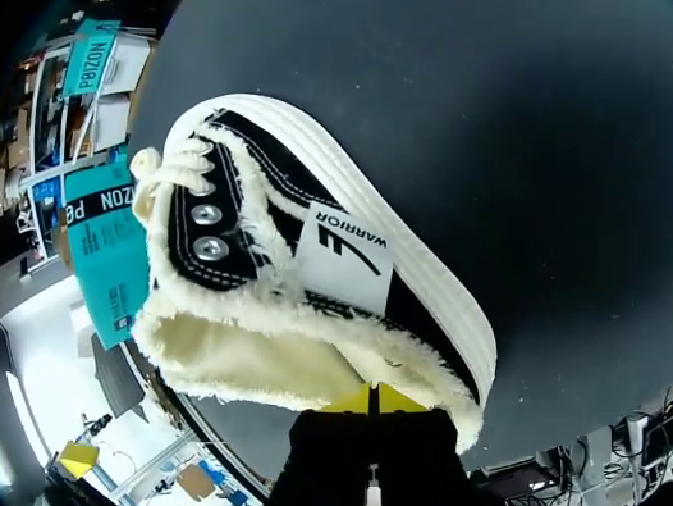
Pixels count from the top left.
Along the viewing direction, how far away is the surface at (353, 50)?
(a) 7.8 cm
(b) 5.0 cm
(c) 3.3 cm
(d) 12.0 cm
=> (d)
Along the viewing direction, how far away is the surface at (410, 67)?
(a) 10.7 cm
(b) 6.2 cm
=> (a)
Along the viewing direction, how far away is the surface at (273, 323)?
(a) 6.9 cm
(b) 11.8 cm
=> (a)
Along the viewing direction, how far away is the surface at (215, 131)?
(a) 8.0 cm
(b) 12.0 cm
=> (b)
